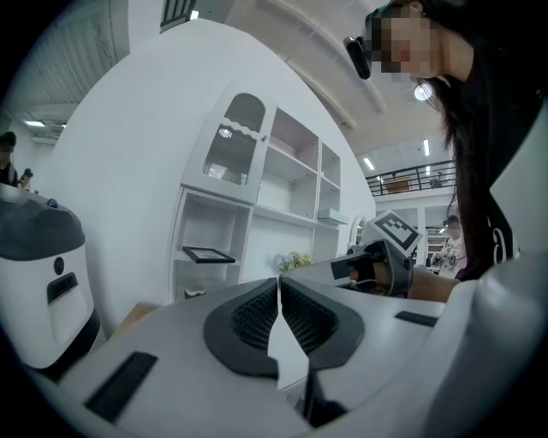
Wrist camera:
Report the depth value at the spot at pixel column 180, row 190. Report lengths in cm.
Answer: I'd estimate 40.5 cm.
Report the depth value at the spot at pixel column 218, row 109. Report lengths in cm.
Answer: I'd estimate 46.1 cm.
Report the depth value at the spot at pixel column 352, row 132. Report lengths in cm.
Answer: I'd estimate 463.7 cm.
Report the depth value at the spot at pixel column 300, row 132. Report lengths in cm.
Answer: I'd estimate 84.1 cm.
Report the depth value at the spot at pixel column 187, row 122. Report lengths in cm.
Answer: I'd estimate 60.1 cm.
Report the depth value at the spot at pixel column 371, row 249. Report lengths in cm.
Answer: I'd estimate 12.4 cm.
